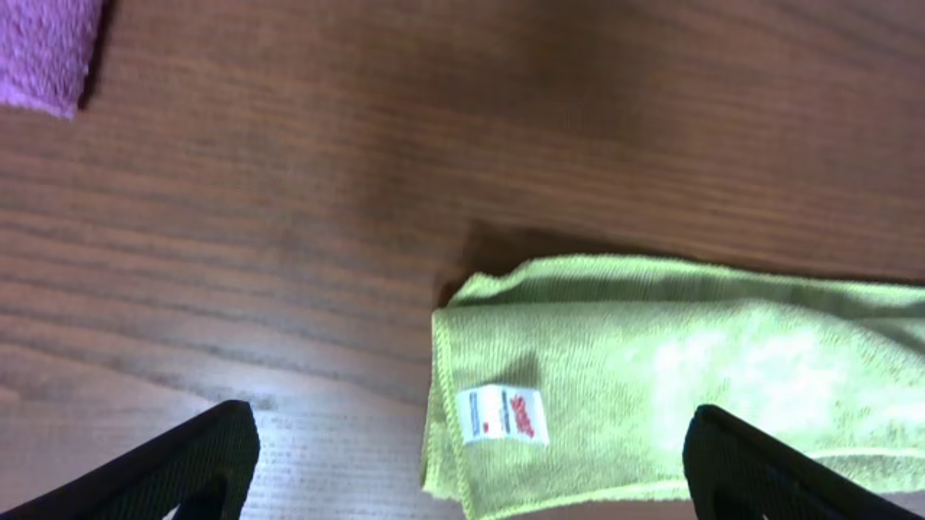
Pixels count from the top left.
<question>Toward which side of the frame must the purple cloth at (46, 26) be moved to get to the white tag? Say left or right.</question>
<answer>Right</answer>
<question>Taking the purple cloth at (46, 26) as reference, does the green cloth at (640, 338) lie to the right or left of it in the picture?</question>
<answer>Right</answer>
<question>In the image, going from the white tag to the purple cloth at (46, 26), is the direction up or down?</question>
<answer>Up</answer>
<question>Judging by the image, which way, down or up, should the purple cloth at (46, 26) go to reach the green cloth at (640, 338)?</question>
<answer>Down</answer>
